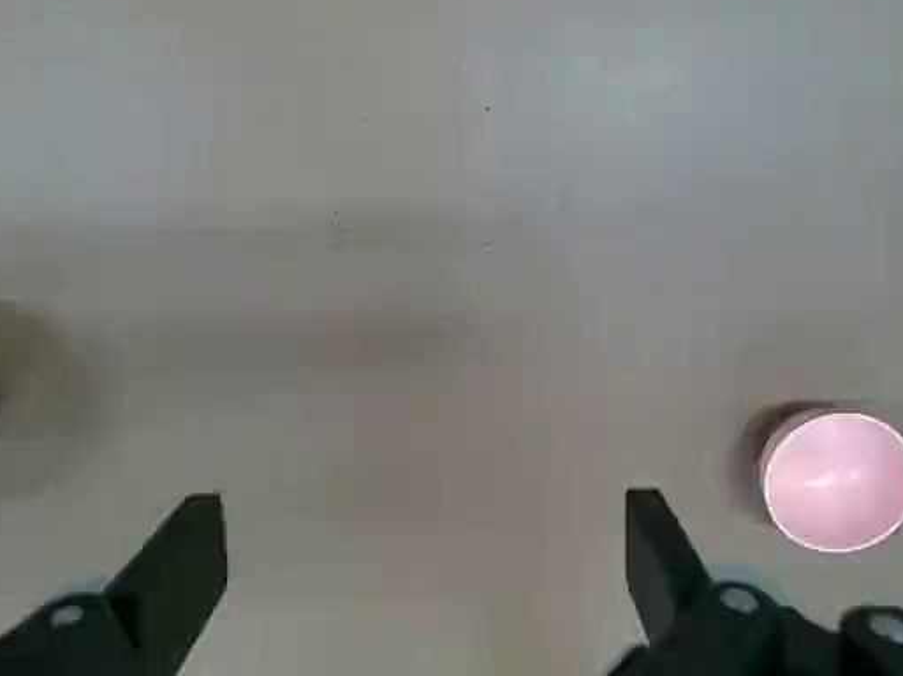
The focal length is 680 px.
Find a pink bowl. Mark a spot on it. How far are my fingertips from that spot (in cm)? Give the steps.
Where the fingertips would meet: pixel (431, 495), depth ≈ 15.6 cm
Pink bowl: pixel (840, 477), depth ≈ 58.5 cm
Forward = object depth − fingertip depth = 58.5 − 15.6 = 42.9 cm
Right of the fingertips ≈ 33.0 cm
Down from the fingertips ≈ 13.7 cm
Total distance = √(forward² + right² + down²) = √(42.9² + 33.0² + 13.7²) = 55.8 cm
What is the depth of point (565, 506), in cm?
61.8
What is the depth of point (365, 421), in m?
0.616
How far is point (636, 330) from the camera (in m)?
0.590
